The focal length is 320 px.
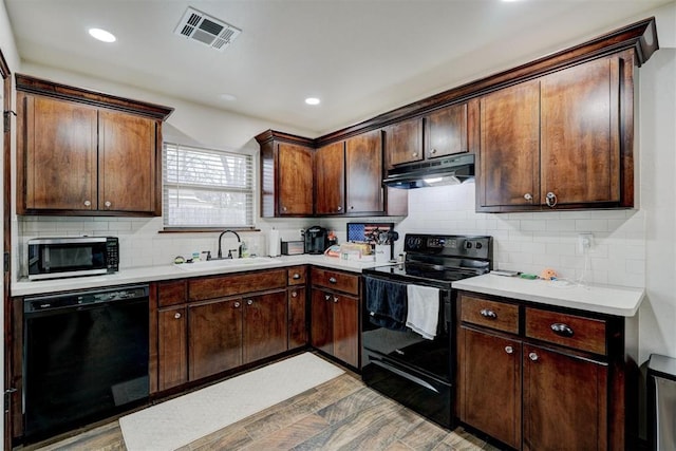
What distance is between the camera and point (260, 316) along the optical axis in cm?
300

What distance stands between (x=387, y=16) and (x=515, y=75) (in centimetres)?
95

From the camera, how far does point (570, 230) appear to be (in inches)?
88.0

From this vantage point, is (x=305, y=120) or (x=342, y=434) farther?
(x=305, y=120)

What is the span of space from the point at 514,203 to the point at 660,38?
1.20 metres

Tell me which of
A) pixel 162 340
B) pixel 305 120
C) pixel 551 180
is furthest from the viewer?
pixel 305 120

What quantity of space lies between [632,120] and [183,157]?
3.56 m

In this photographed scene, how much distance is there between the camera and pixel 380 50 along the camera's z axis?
238cm

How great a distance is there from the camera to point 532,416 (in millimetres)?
1789

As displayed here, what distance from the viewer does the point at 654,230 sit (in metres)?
1.92

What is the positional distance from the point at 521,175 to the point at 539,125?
33 cm

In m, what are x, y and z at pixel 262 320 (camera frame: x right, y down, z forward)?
(-0.70, 0.88, 3.02)

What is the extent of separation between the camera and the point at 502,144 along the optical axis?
225cm

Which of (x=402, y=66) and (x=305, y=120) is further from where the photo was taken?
(x=305, y=120)

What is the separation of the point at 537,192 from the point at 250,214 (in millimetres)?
2868

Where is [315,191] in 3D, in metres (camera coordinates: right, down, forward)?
(-0.28, -0.41, 3.93)

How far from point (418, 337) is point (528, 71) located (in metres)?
1.92

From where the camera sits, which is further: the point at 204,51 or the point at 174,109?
the point at 174,109

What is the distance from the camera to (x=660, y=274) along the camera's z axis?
1.91 m

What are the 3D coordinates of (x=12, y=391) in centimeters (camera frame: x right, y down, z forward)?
(-195, 99, 194)

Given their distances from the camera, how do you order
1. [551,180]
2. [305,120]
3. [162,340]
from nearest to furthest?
1. [551,180]
2. [162,340]
3. [305,120]

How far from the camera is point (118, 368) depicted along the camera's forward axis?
2.29 m

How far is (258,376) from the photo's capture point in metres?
2.83
